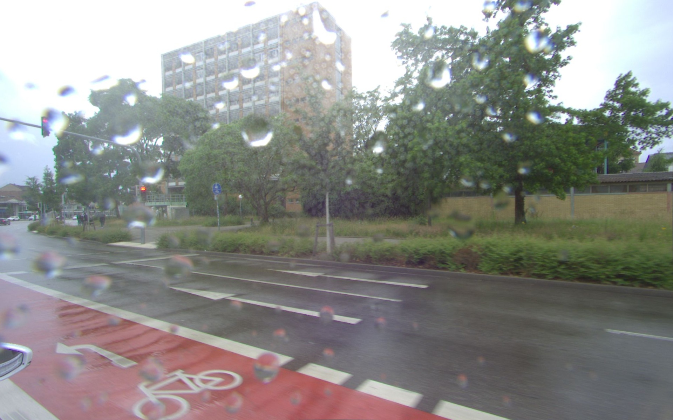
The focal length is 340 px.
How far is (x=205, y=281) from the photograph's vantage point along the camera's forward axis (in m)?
8.19

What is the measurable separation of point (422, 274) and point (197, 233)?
10.8m

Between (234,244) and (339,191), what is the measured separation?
1529 centimetres

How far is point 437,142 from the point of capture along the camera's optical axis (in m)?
14.4

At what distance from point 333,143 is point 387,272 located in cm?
467

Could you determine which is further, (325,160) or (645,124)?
(645,124)

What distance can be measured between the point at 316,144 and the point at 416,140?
453 centimetres

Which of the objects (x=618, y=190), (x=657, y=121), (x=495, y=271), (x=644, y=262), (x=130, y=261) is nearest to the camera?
(x=644, y=262)

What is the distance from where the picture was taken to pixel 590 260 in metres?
7.49

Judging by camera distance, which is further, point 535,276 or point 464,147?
point 464,147

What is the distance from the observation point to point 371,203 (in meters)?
29.4

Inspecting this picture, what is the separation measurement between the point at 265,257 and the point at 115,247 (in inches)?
392

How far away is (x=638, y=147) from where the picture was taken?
49.5 ft

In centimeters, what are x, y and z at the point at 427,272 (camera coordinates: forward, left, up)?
(902, -238, -140)

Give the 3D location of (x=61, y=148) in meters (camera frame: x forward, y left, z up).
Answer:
(49.42, 39.54, 9.32)

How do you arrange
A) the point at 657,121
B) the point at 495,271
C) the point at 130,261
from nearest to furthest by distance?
the point at 495,271, the point at 130,261, the point at 657,121

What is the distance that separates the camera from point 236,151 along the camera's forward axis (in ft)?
69.8

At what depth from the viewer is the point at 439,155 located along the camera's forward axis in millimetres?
13749

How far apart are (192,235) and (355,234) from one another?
796 cm

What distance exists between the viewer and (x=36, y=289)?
725 centimetres

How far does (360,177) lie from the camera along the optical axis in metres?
23.5

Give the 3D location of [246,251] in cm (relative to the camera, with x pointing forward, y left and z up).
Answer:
(1354, 357, -135)

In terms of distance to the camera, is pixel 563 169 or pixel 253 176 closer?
pixel 563 169
